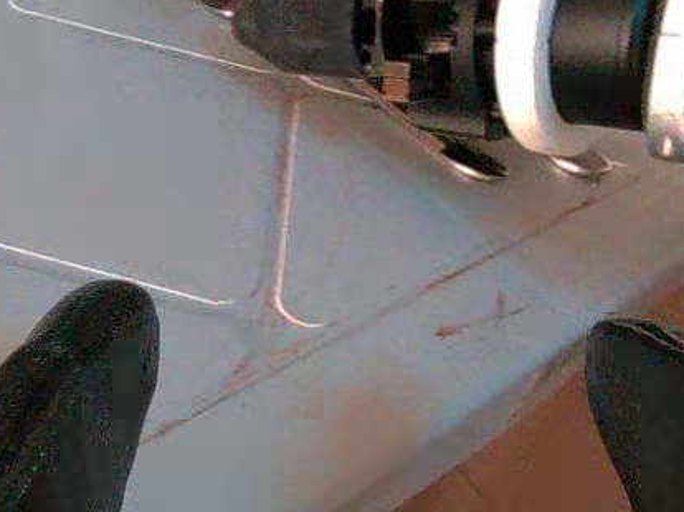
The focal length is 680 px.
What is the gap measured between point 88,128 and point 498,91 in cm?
11.7

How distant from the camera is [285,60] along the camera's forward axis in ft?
0.70

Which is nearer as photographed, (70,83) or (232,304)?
(232,304)

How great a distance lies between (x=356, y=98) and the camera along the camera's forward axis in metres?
0.23

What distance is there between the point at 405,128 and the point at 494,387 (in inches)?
3.89

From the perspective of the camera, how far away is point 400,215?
0.639 feet

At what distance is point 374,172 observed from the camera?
0.675 ft

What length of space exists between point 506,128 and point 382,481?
0.10 metres

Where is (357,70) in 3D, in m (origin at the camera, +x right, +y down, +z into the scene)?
(0.004, -0.052, 0.192)

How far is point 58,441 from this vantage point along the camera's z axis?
0.216 ft

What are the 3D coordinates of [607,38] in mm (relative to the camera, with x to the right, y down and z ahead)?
(58, -47, 151)

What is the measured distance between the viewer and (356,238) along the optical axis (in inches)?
7.28

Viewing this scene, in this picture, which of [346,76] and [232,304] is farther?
[346,76]

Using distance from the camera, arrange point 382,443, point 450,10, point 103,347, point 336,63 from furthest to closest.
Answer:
point 336,63, point 450,10, point 382,443, point 103,347

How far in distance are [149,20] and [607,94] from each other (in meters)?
0.17

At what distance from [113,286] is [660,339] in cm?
7.5

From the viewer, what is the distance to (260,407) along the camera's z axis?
142 millimetres

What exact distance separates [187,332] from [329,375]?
34 mm

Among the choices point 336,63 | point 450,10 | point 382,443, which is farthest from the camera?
point 336,63

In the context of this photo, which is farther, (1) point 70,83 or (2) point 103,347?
(1) point 70,83

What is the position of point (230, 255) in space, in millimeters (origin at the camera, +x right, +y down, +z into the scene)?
(-29, 0, 172)

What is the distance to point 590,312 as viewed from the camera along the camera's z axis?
0.598 ft

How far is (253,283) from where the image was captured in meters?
0.17
